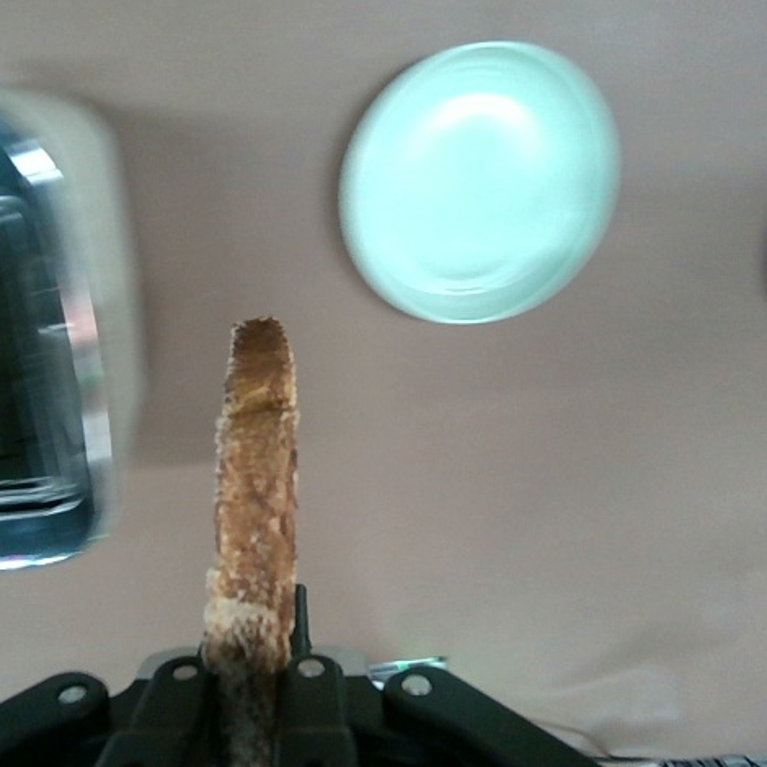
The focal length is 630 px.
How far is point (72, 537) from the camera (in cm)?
35.0
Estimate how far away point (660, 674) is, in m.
0.75
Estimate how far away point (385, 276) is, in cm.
48.2
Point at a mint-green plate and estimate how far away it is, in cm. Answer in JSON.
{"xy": [478, 195], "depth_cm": 47.7}
